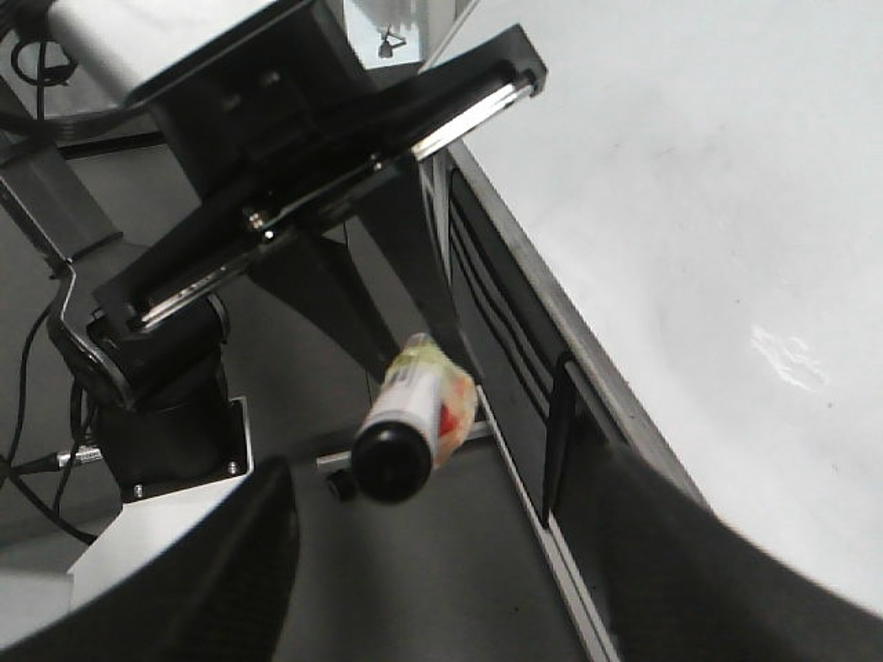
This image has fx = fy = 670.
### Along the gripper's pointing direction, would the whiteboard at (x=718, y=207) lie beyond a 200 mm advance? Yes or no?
yes

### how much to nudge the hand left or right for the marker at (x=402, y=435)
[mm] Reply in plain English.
8 mm to the left or so.

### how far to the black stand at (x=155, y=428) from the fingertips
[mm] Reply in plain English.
I estimate 412 mm.

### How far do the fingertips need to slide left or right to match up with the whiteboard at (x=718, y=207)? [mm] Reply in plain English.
Roughly 178 mm to the right for the whiteboard at (x=718, y=207).

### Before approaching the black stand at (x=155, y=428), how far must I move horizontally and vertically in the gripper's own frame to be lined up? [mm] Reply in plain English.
The in-plane displacement from the gripper axis to the black stand at (x=155, y=428) amounts to 199 mm to the left and 168 mm down.

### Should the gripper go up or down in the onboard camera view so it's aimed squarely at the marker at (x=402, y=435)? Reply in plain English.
That's a move up.

